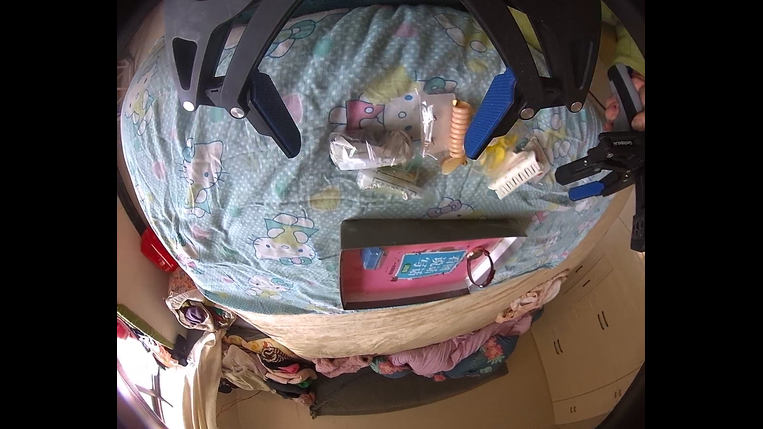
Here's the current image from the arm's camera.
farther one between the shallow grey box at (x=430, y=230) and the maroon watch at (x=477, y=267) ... the maroon watch
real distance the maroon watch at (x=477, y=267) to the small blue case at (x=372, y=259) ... 0.28 m
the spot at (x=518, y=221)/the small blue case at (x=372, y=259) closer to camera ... the small blue case at (x=372, y=259)
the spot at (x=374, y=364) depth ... 1.20 m
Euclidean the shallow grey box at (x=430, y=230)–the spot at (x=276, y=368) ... 1.62 m
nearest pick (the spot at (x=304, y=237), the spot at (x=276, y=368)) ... the spot at (x=304, y=237)
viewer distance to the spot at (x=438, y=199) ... 0.24 m
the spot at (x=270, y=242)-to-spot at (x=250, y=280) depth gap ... 0.07 m
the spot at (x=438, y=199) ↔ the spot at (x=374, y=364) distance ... 1.50 m
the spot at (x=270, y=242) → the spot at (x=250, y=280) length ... 0.16 m
